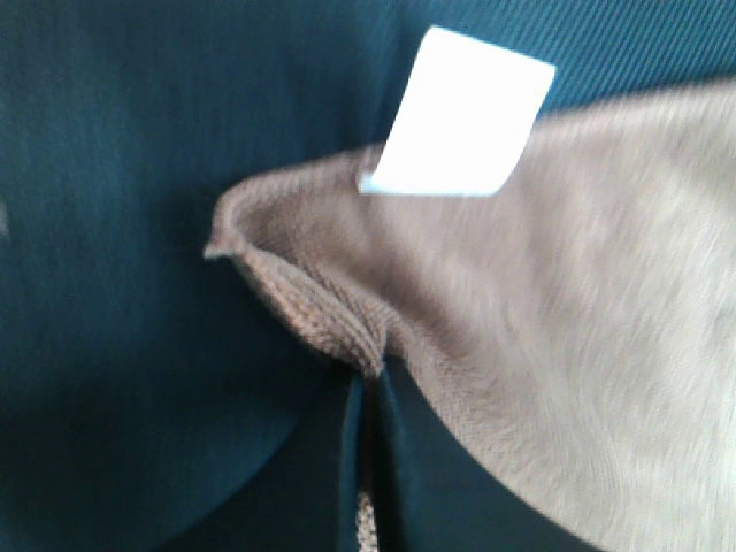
Judging from the image, how far is the surface at [510, 142] from the white tag @ [460, 115]? [inches]
Answer:
Best guess: 0.6 inches.
What's the depth of the surface at [292, 83] in this frame? [inches]
Answer:
Depth: 4.6 inches.
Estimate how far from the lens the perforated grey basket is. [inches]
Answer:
No perforated grey basket in view, so I can't say.
